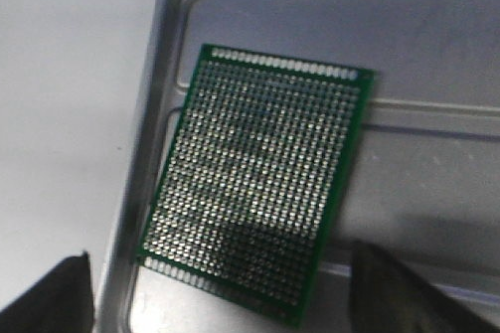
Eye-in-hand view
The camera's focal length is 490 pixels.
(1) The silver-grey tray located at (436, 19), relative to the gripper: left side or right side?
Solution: right
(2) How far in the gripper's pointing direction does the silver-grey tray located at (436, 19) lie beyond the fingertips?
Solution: 60 mm
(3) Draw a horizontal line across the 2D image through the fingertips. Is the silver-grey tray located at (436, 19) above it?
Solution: yes
